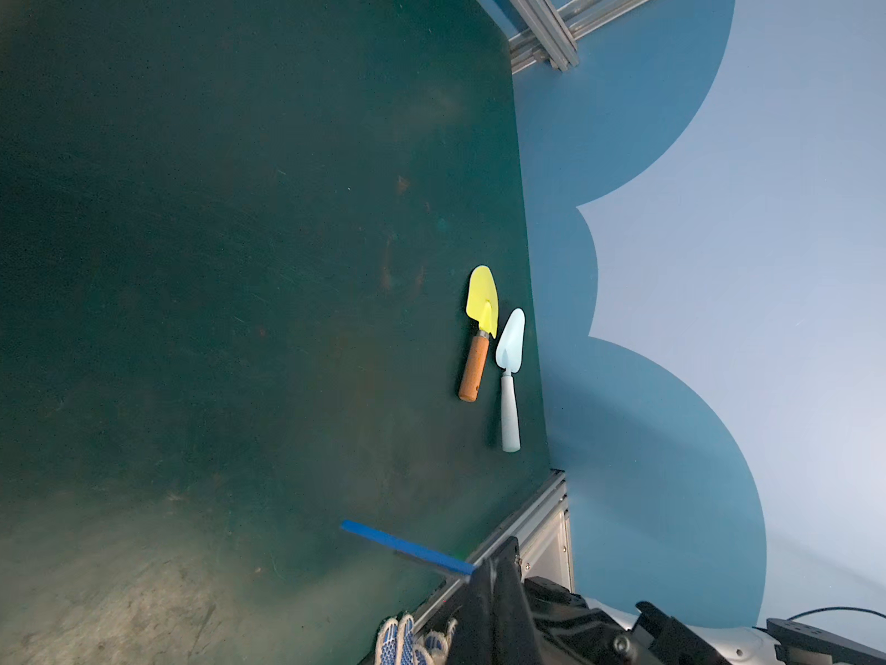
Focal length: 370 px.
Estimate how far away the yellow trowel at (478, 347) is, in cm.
49.4
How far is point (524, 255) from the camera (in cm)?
63.2
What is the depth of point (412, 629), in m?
0.385
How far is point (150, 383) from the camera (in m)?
0.223
